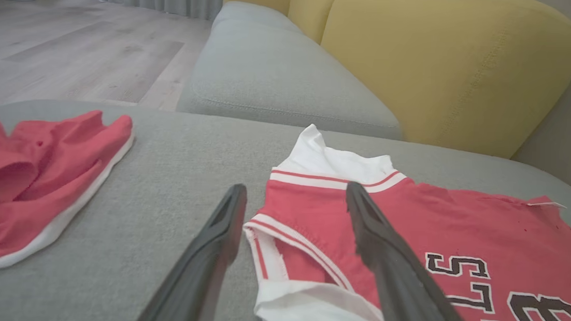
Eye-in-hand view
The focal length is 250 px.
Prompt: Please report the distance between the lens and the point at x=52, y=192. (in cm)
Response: Roughly 19 centimetres.

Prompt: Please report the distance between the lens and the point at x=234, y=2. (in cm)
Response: Roughly 226 centimetres.

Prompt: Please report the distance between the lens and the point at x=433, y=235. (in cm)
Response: Roughly 24 centimetres.

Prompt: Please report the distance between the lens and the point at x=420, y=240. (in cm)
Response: Roughly 23 centimetres.

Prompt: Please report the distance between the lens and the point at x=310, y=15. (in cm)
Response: Roughly 171 centimetres.

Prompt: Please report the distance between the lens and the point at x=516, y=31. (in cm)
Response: Roughly 49 centimetres.

